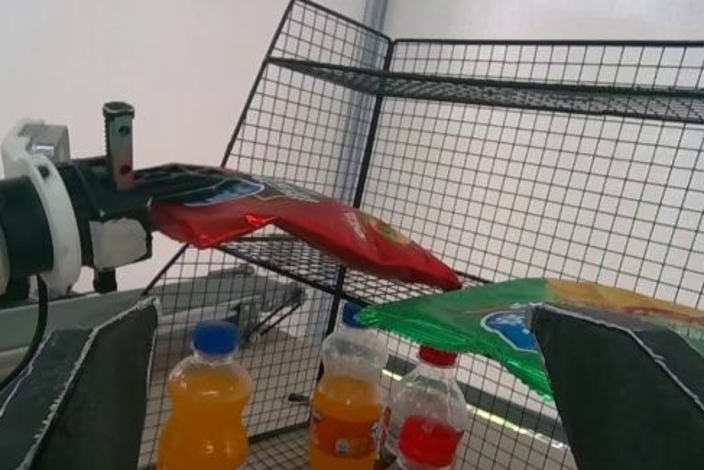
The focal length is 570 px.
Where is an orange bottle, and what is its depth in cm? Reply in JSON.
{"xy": [203, 449], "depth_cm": 36.2}
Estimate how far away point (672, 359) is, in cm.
7.0
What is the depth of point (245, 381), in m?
0.374
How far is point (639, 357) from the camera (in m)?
0.073
